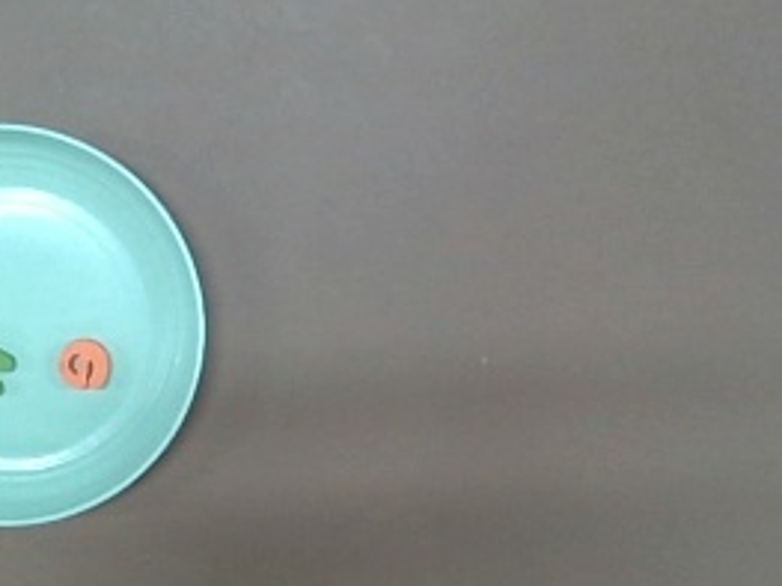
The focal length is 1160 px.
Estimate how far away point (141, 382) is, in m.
0.580
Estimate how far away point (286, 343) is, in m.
0.587
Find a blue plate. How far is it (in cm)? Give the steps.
Location: (1, 290)
Edges: (1, 126), (1, 525)
Apparent size = 525 − 126 = 399 px
Physical size ≈ 19.7 cm
Depth = focal length × physical size / apparent size = 1160 × 19.7 / 399 = 57.3 cm
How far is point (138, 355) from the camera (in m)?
0.581
